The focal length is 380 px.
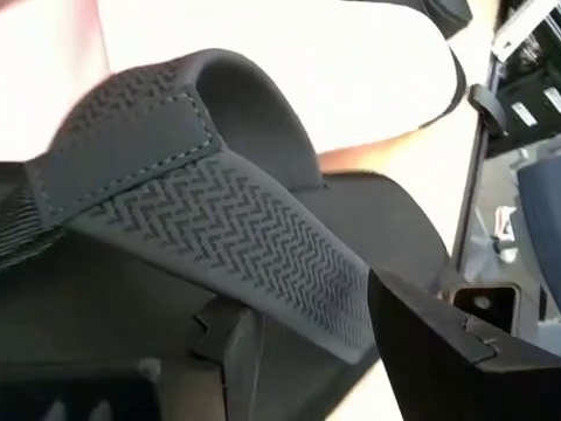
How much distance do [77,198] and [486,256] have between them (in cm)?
165.3

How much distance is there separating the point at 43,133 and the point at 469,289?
258 millimetres

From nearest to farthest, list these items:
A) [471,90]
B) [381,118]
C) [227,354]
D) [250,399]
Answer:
1. [227,354]
2. [250,399]
3. [381,118]
4. [471,90]

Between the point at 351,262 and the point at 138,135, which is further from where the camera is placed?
the point at 351,262

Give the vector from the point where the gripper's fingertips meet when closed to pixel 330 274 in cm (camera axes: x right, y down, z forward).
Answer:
(0.4, -0.1, 0.2)

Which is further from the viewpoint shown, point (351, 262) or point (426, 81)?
point (426, 81)

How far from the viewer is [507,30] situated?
41.5cm

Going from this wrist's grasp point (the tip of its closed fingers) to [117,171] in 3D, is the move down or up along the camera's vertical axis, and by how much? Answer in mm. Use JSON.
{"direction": "up", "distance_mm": 28}

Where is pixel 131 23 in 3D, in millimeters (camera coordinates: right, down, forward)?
(-55, -68, 138)

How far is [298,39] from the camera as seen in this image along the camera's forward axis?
0.624ft

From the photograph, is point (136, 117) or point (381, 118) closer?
point (136, 117)

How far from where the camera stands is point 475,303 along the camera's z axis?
0.248 m

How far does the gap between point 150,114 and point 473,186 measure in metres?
0.311

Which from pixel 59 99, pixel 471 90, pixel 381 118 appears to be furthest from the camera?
pixel 471 90

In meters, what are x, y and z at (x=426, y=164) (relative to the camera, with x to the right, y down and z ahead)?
(0.113, -0.036, 0.293)

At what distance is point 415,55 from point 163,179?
20.0 centimetres

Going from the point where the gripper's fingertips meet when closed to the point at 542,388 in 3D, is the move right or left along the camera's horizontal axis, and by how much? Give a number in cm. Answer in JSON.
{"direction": "right", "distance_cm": 2.1}

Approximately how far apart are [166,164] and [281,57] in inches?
4.80

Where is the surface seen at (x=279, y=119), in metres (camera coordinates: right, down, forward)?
(0.000, -0.031, 0.132)

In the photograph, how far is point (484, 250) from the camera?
4.842ft

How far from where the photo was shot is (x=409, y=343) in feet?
0.260

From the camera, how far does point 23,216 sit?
0.260 feet

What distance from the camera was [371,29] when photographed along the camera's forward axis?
0.717 feet

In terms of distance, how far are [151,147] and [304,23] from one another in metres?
0.150

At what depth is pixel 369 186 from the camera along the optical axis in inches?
8.44

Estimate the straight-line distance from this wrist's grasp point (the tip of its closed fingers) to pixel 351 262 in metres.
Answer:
0.017

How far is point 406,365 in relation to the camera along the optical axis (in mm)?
81
